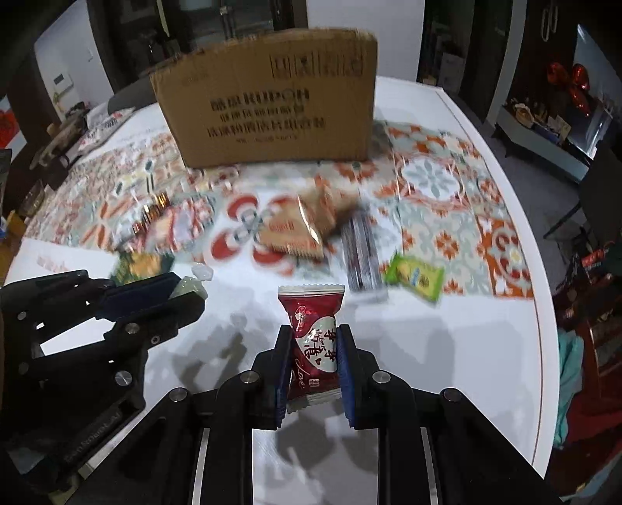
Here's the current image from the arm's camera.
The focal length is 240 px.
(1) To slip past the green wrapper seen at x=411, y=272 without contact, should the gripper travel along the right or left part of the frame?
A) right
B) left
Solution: B)
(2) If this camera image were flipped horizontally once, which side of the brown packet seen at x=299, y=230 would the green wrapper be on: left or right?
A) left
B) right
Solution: A)
